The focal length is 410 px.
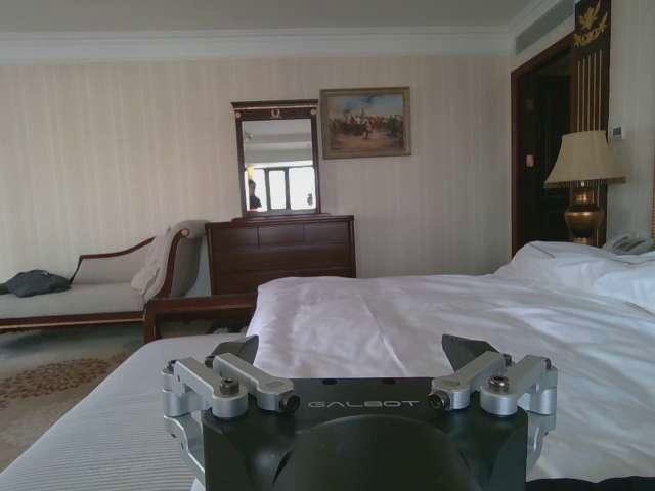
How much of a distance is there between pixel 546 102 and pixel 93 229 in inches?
161.76

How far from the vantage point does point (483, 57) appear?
365.3 cm

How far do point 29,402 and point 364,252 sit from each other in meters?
2.62

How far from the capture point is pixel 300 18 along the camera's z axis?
3.26m

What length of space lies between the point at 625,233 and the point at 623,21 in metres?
1.28

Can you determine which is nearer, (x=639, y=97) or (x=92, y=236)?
(x=639, y=97)

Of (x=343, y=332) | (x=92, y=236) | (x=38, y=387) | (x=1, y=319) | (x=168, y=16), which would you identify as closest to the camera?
(x=343, y=332)

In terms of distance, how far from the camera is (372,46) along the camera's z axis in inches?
139.86

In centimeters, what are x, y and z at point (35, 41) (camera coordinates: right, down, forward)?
(-239.7, -171.4, 326.4)

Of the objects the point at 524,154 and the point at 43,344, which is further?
the point at 524,154

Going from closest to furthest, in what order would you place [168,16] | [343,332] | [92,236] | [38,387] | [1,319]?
1. [343,332]
2. [38,387]
3. [1,319]
4. [168,16]
5. [92,236]

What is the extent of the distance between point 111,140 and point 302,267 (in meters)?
1.99

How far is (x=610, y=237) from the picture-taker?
8.530 ft

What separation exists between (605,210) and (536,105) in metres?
1.38

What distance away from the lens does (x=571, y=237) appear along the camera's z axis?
261.2 centimetres

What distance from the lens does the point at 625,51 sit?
2.41 meters

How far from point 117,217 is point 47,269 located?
2.469 ft

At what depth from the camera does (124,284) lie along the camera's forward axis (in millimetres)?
3065

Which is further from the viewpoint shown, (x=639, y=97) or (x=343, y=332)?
(x=639, y=97)

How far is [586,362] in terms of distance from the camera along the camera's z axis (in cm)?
75.2

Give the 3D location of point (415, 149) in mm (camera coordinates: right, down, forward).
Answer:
(778, -928, 3680)

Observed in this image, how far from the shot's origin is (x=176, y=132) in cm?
348.3

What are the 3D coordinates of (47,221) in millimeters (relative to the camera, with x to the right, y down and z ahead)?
(-2431, -260, 3451)
